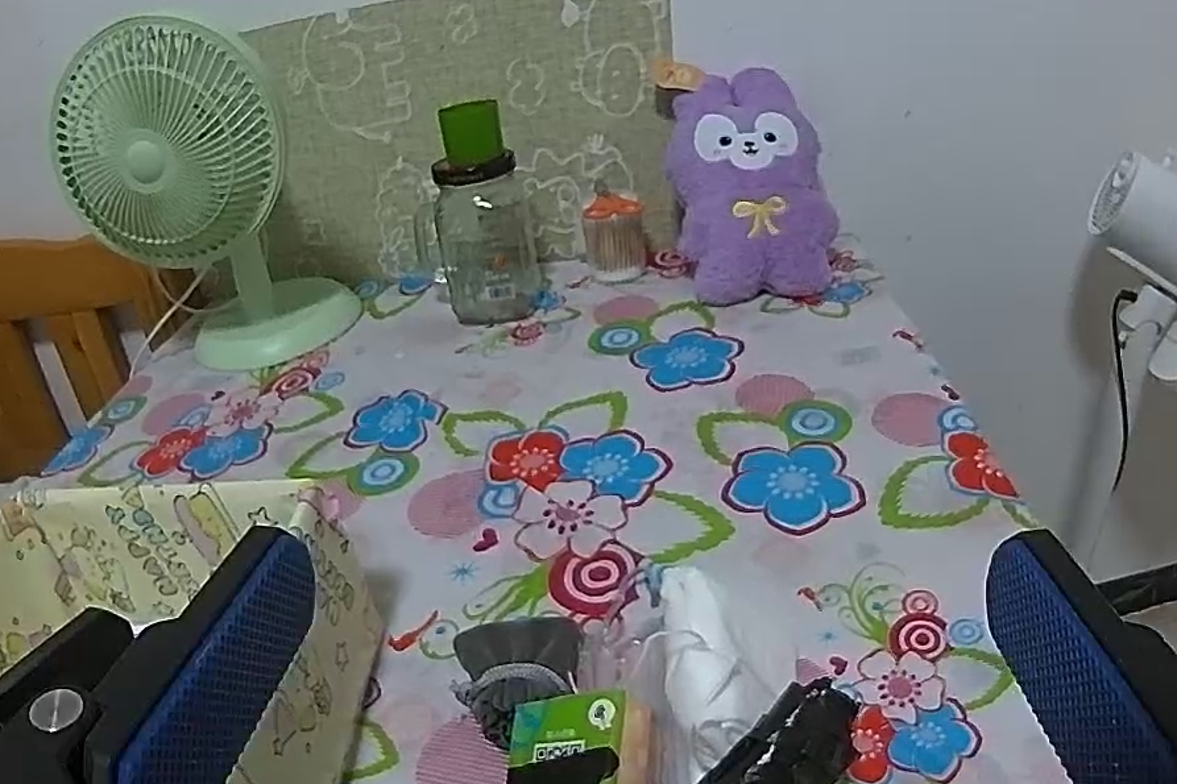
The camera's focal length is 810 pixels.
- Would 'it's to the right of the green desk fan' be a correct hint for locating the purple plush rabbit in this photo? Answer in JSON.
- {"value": "yes"}
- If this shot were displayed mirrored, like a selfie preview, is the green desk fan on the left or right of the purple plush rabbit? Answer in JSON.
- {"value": "right"}
